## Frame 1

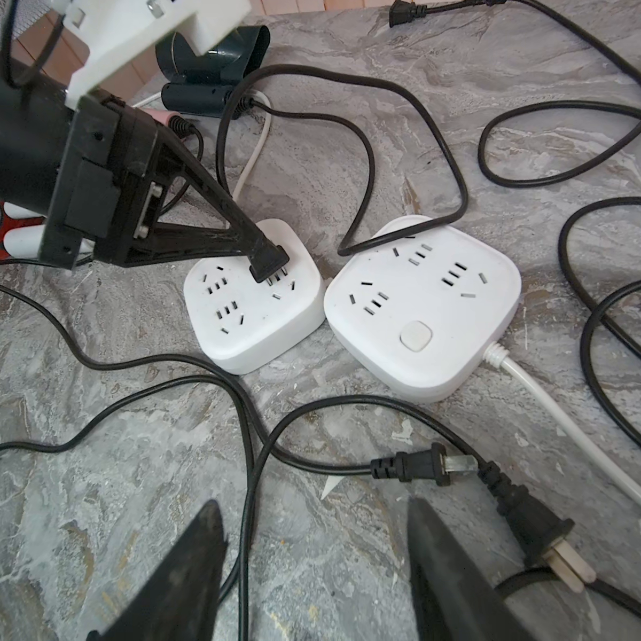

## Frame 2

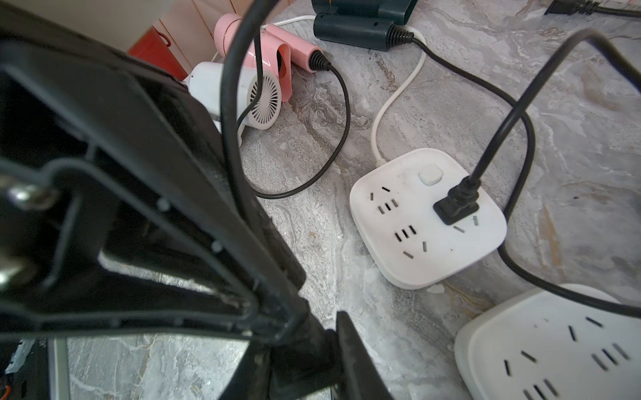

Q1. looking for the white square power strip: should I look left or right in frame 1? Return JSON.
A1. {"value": "right"}

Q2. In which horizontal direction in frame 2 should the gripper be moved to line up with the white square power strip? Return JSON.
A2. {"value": "right"}

